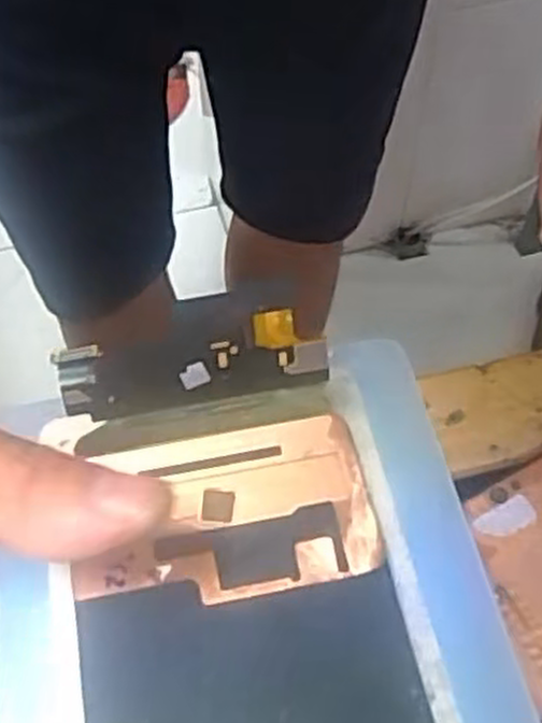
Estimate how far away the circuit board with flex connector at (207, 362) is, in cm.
19.4
